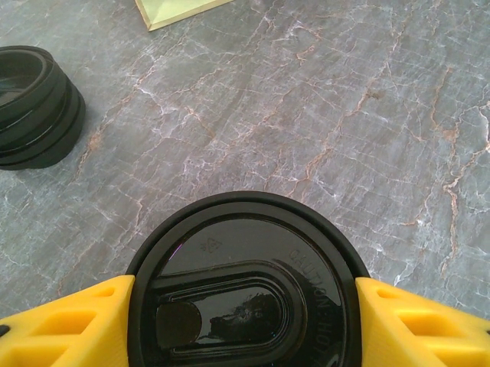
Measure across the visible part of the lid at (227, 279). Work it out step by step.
Physical size ≈ 6.6 cm
Opposite edges: (135, 279), (353, 279)
Size in the image = 353 - 135 = 218 px
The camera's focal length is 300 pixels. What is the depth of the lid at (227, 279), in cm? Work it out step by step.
Distance = focal length · physical size / size in the image = 300 · 6.6 / 218 = 9.1 cm
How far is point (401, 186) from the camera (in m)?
0.217
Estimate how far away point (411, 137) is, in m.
0.232
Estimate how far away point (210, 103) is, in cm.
25.8
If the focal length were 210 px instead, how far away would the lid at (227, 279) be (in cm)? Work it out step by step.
Distance = focal length · physical size / size in the image = 210 · 6.6 / 218 = 6.4 cm
